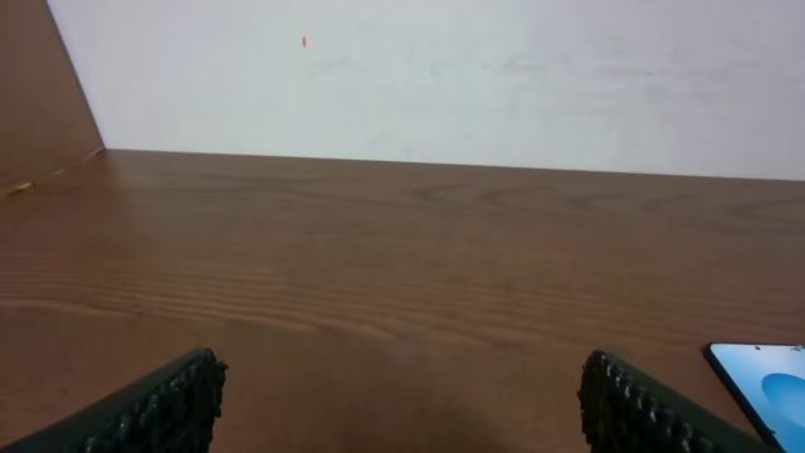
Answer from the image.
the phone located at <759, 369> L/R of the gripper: right
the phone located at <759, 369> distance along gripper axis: 14.3 centimetres
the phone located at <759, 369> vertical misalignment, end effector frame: 14.5 centimetres down
